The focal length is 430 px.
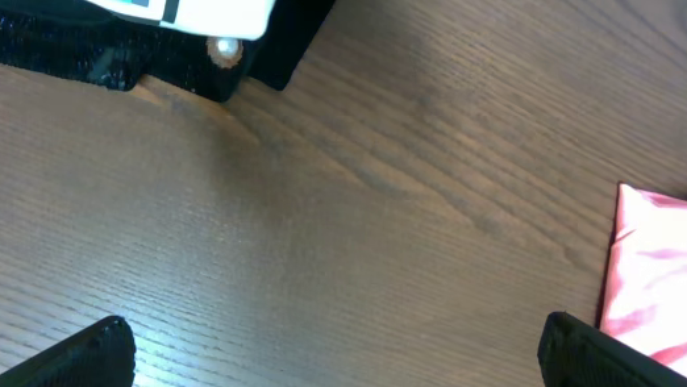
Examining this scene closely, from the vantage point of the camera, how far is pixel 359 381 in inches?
11.15

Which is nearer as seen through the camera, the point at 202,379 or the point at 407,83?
the point at 202,379

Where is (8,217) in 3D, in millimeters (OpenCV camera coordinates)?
(-189, 14, 232)

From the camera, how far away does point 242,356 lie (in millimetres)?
264

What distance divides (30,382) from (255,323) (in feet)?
0.688

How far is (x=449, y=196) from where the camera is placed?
30.6cm

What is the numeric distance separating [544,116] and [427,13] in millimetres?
120

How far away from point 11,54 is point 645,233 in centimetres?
44.4

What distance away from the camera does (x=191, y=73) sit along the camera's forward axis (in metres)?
0.240

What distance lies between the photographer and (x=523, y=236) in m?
0.321

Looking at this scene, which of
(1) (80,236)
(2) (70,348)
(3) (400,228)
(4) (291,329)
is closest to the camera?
(2) (70,348)

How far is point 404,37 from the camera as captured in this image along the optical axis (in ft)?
0.995

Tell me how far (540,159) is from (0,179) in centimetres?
35.7

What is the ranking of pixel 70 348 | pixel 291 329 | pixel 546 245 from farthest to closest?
pixel 546 245, pixel 291 329, pixel 70 348

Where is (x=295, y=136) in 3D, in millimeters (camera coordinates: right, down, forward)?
(-32, -37, 278)

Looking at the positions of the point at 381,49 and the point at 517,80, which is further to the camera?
the point at 517,80

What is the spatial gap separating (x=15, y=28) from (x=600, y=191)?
39.8cm

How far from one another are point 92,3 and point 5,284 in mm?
164

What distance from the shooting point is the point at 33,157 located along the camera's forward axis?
236 millimetres

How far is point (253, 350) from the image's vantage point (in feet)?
0.872

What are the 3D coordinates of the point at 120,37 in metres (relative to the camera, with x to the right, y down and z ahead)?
(-0.111, -0.078, 0.206)

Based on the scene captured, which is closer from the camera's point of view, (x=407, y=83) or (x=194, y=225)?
(x=194, y=225)

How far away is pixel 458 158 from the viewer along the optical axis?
310 mm
